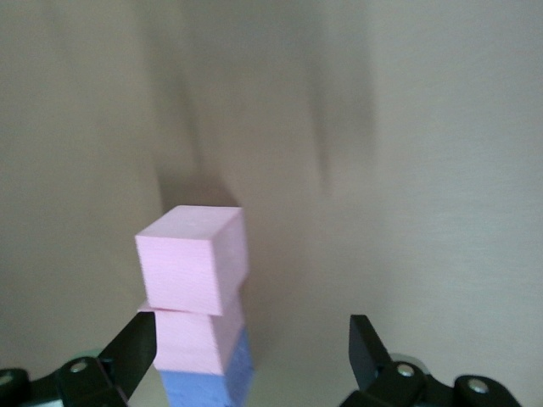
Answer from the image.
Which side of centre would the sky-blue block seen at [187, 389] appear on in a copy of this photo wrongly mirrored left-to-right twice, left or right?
left
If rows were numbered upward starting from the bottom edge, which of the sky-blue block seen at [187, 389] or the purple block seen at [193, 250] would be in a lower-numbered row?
the sky-blue block
